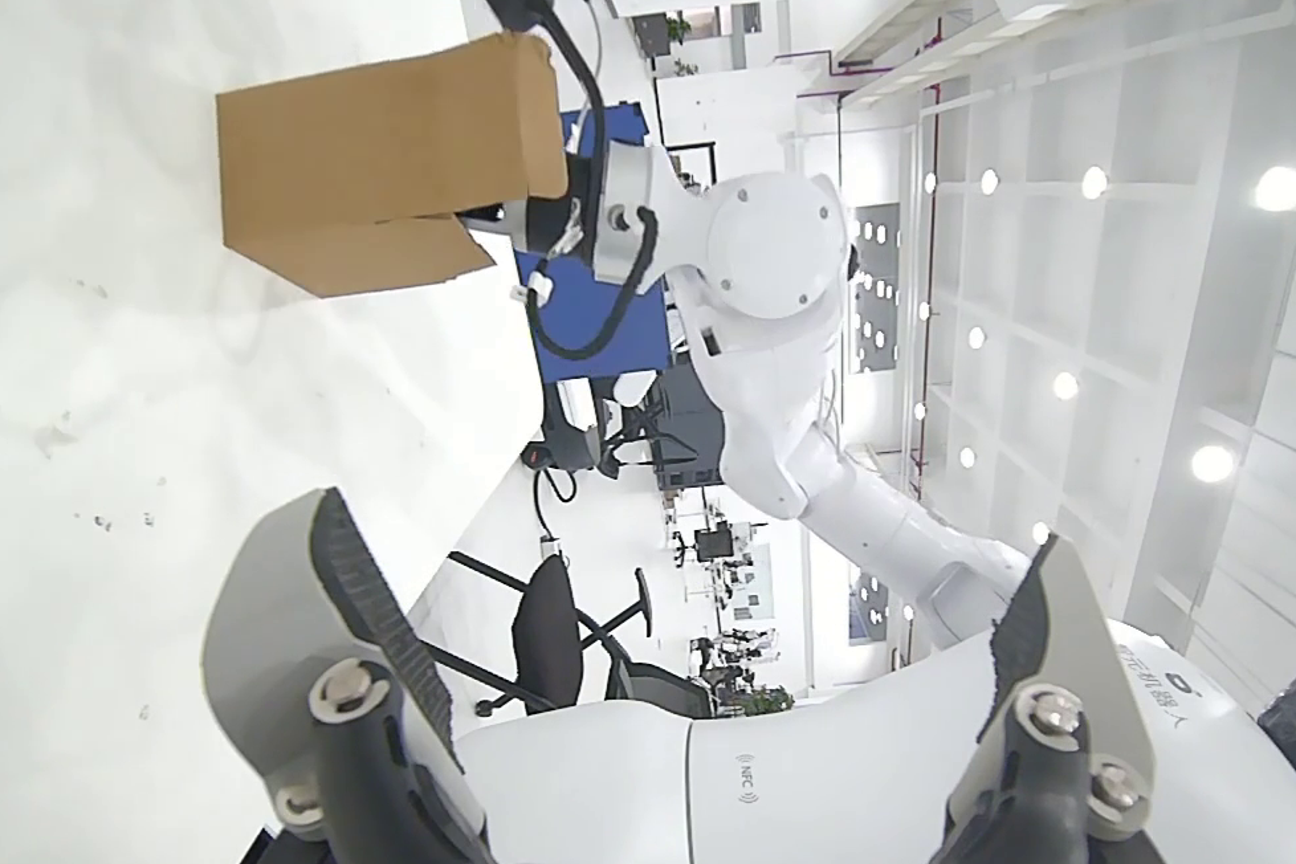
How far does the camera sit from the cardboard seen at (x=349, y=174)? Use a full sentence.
Along the camera's viewing axis, the cardboard seen at (x=349, y=174) is 298 millimeters out.
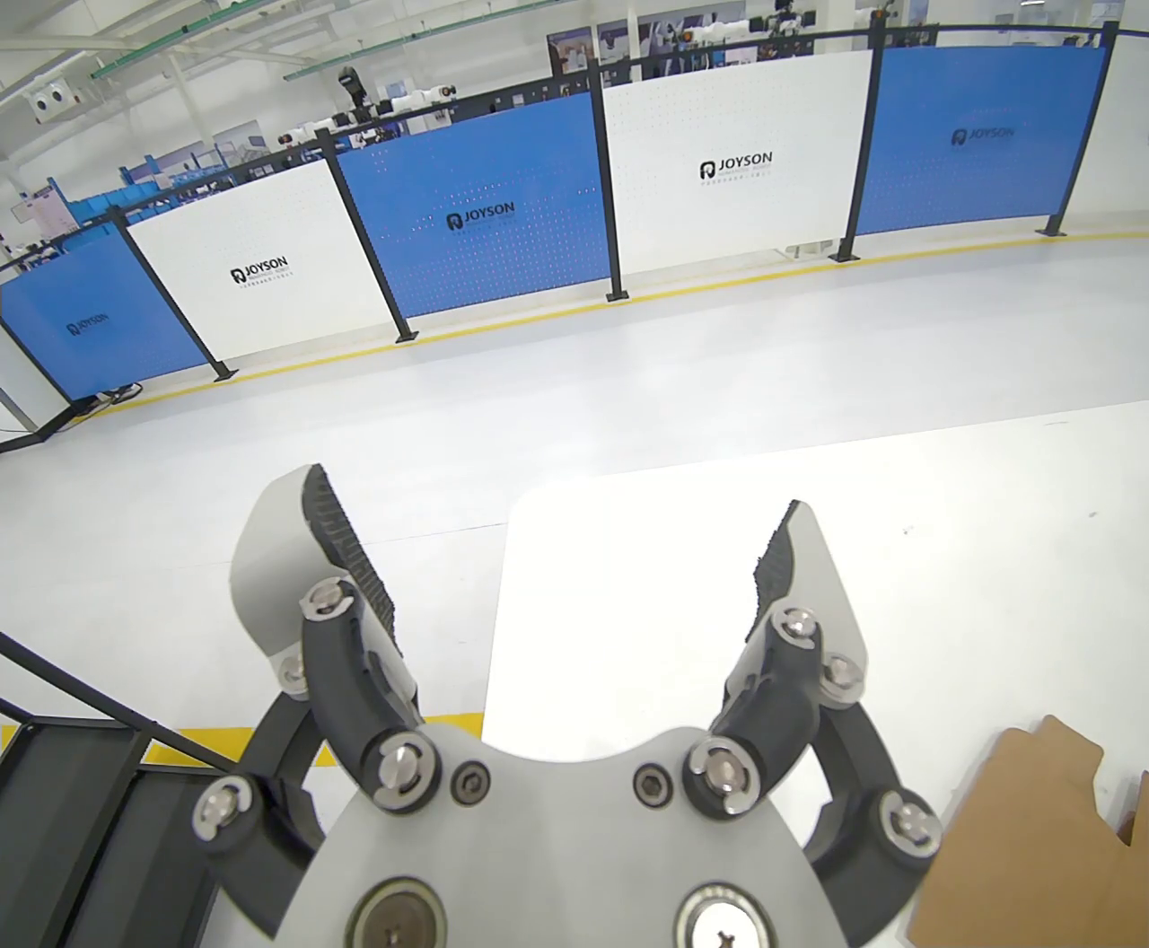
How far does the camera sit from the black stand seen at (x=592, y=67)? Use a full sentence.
Along the camera's viewing axis, the black stand seen at (x=592, y=67) is 1928 millimeters out.
